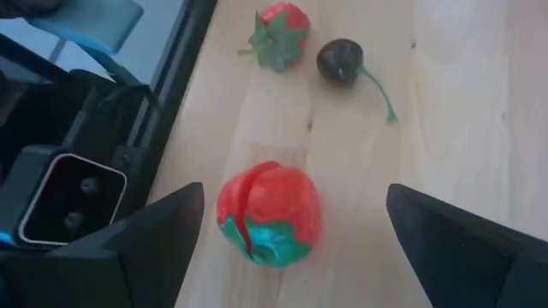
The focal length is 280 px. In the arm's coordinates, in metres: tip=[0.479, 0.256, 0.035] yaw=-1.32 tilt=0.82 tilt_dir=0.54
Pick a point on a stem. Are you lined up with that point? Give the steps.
Stem: at (392, 118)
Going straight down, the gripper lands at: (300, 200)
Offset right in the image ≈ 0.044 m
Offset up in the image ≈ 0.047 m
Image right, in the arm's axes = (cos(yaw), sin(yaw)) = (cos(-1.32), sin(-1.32)) = (0.248, -0.969)
Image up, in the arm's axes = (-sin(yaw), cos(yaw)) = (0.969, 0.248)
Move = offset right · image right + offset up · image up = 0.044 · (0.248, -0.969) + 0.047 · (0.969, 0.248) = (0.056, -0.031) m
Goal = tip + move = (0.479, 0.256) + (0.056, -0.031) = (0.535, 0.225) m
Length of the move = √(0.056² + (-0.031)²) = 0.064 m
Lined up (within 0.02 m)? 0.064 ≥ 0.02, so no
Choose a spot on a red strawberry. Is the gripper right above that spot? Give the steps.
Red strawberry: at (278, 38)
Going straight down, the gripper lands at: (300, 200)
Offset right in the image ≈ -0.011 m
Offset up in the image ≈ 0.101 m
Image right, in the arm's axes = (cos(yaw), sin(yaw)) = (cos(-1.32), sin(-1.32)) = (0.248, -0.969)
Image up, in the arm's axes = (-sin(yaw), cos(yaw)) = (0.969, 0.248)
Move = offset right · image right + offset up · image up = -0.011 · (0.248, -0.969) + 0.101 · (0.969, 0.248) = (0.095, 0.036) m
Goal = tip + move = (0.479, 0.256) + (0.095, 0.036) = (0.574, 0.292) m
Length of the move = √(0.095² + 0.036²) = 0.102 m
Lined up (within 0.02 m)? 0.102 ≥ 0.02, so no
